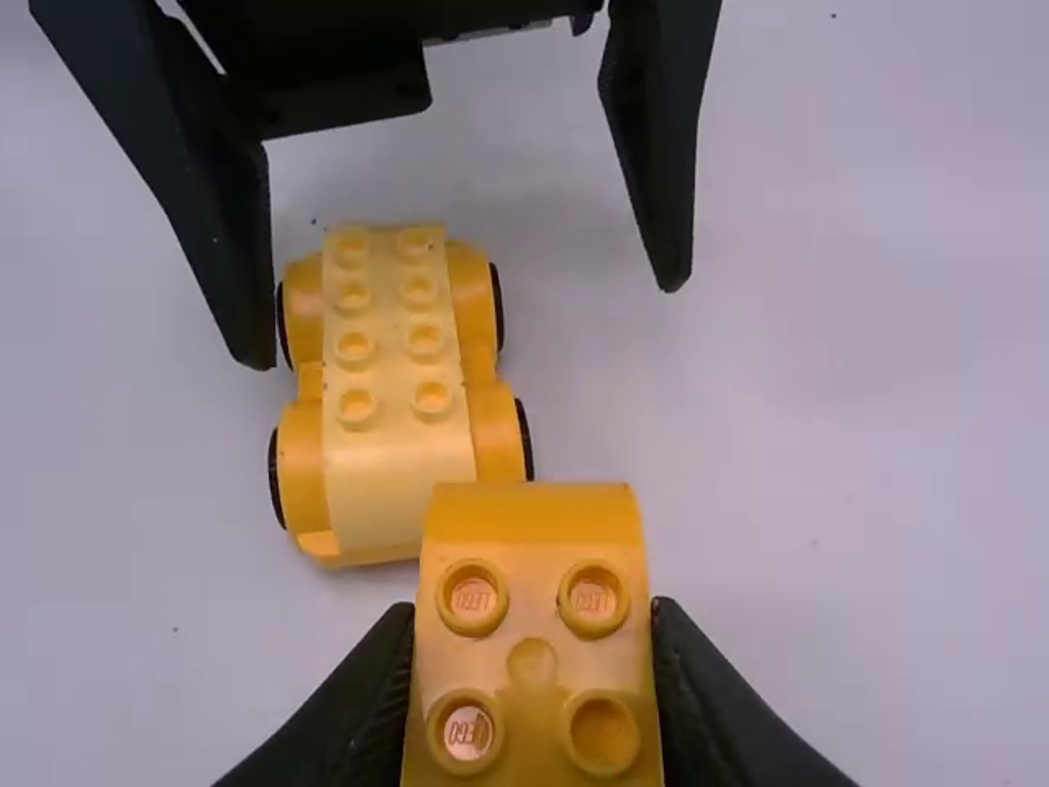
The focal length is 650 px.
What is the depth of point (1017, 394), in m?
0.203
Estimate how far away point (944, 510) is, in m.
0.180
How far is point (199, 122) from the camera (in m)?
0.134
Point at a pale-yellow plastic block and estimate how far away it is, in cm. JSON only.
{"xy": [533, 692], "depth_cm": 8.0}
